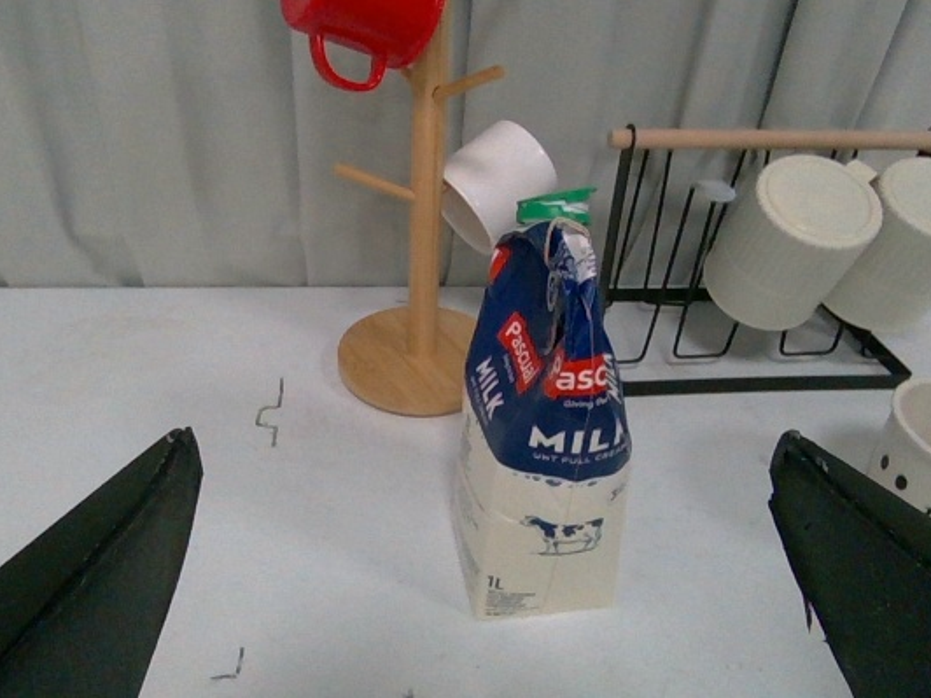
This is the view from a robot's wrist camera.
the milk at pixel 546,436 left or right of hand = right
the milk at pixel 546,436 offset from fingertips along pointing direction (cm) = 13.6
